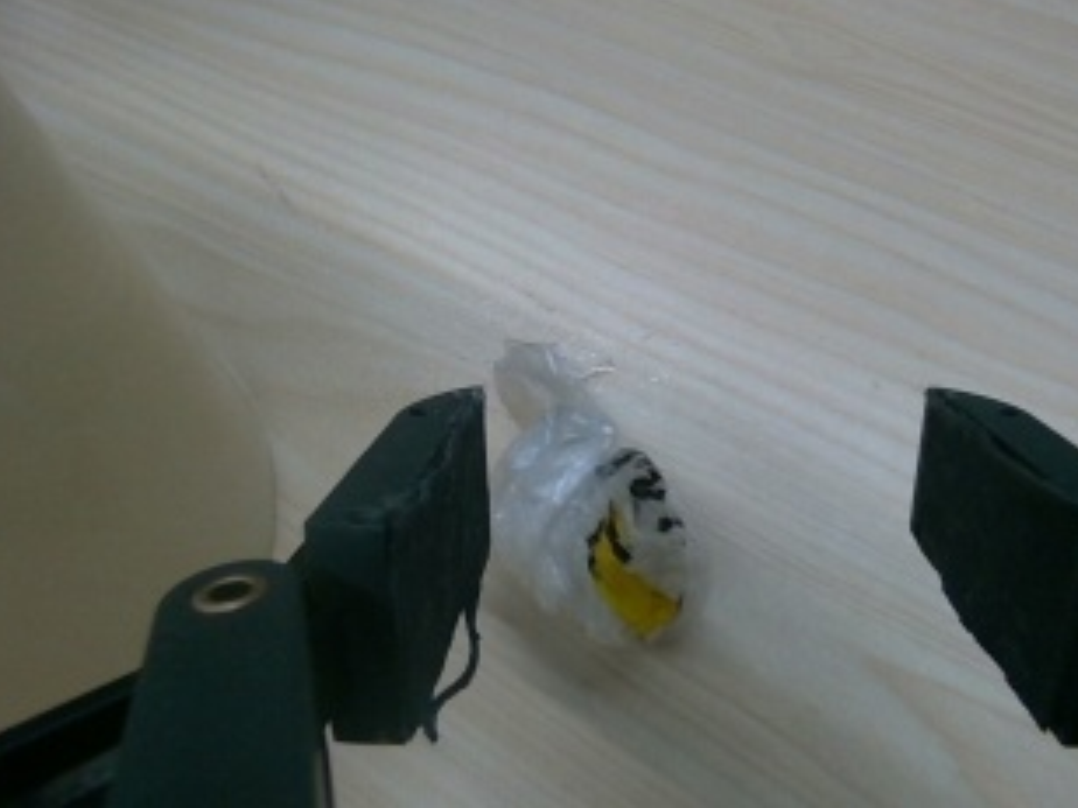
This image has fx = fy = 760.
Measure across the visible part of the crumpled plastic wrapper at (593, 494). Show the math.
Real size ≈ 4.9 cm
Opposite edges: (593, 393), (593, 634)
Size in pixels = 634 - 393 = 241 px
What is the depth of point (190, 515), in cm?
13.7
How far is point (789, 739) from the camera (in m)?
0.150
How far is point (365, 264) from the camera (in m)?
0.206
